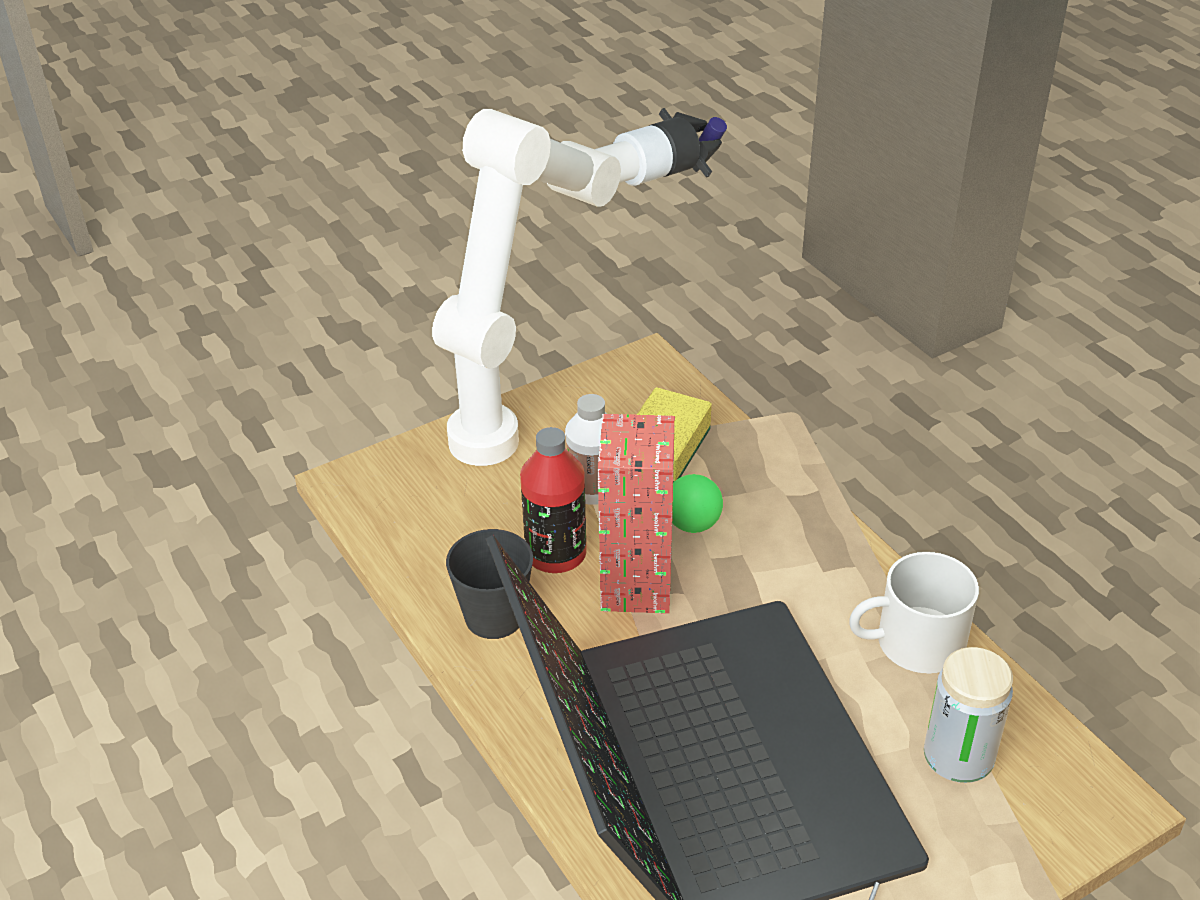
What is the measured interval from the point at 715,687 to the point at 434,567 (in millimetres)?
342

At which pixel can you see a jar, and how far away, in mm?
(968,714), 1336 mm

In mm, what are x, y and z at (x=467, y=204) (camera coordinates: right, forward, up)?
(-307, 3506, 569)

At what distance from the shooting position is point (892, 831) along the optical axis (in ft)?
4.44

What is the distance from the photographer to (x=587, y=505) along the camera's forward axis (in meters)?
1.69

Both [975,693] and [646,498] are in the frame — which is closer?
[975,693]

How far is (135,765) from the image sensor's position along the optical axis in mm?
2325

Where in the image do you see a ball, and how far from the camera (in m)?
(696,503), 1.615 m

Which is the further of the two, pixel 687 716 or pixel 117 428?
pixel 117 428

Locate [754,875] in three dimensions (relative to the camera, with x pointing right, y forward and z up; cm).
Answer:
(13.5, 132.1, -37.1)

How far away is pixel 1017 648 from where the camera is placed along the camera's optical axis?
2.48 metres

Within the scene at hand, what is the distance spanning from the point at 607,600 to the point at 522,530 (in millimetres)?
155

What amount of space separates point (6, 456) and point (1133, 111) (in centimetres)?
276.2

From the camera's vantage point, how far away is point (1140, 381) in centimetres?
298.8

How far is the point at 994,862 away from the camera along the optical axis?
1.34 meters

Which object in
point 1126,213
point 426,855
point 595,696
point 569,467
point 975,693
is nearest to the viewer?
point 975,693

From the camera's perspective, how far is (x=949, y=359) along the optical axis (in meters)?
3.05

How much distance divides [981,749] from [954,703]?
6.1 cm

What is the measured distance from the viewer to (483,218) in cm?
159.0
